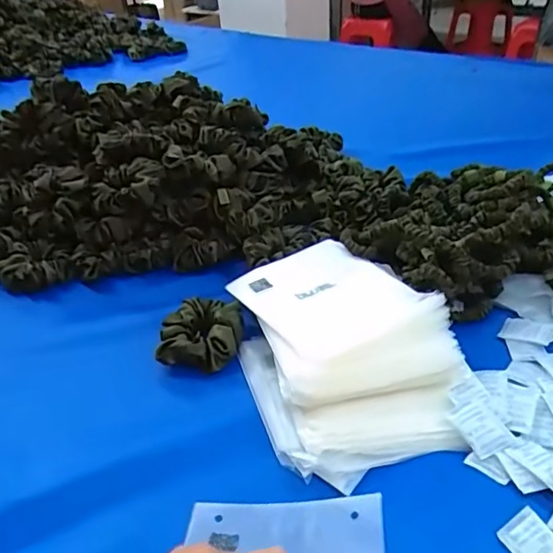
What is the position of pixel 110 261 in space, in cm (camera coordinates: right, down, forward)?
(-20.6, -1.9, 66.0)

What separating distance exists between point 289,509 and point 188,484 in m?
0.082

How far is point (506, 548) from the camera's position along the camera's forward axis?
0.348 metres

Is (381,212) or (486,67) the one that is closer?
(381,212)

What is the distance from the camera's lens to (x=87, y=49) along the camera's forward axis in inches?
65.08

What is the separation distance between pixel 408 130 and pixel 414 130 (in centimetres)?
1.6

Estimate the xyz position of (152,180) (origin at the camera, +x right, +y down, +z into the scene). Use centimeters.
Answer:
(-14.8, -11.4, 63.6)

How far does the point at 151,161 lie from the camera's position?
26.03 inches

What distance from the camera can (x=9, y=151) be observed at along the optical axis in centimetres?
75.1

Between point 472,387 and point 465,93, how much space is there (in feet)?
3.960

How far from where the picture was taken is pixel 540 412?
43.2 cm

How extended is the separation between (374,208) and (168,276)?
26.8 centimetres

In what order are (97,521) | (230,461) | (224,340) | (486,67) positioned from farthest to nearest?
(486,67) > (224,340) > (230,461) > (97,521)

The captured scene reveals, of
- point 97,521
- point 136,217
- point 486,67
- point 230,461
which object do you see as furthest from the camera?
point 486,67

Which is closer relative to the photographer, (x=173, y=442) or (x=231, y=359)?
(x=173, y=442)

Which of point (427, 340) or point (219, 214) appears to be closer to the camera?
point (427, 340)

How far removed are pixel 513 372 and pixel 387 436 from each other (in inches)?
5.63

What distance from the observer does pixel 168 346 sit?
0.508 metres

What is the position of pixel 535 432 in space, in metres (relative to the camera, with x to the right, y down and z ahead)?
(0.205, 0.123, 0.423)

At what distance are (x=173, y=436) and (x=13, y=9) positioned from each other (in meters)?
1.685

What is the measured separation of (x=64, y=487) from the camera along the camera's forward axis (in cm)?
41.6

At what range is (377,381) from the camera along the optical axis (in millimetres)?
443

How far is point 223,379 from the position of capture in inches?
19.81
